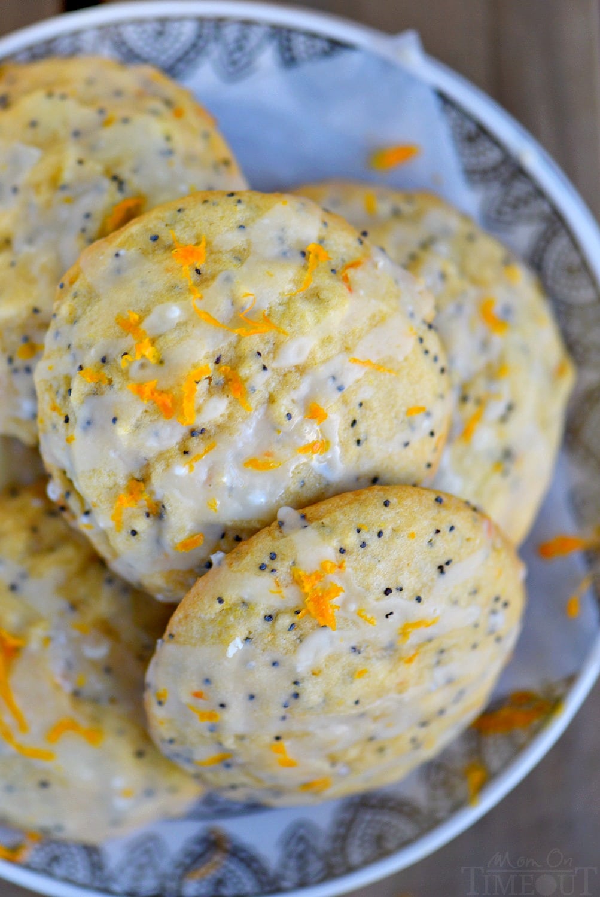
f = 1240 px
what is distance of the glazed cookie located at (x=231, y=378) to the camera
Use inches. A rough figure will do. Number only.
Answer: 8
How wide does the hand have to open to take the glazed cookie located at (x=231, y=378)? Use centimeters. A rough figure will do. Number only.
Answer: 6
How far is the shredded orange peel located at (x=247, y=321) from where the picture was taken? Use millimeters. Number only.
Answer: 190
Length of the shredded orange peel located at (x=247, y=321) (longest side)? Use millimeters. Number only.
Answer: 14
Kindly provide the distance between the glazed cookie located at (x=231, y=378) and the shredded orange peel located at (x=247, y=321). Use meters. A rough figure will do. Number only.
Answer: 0.01
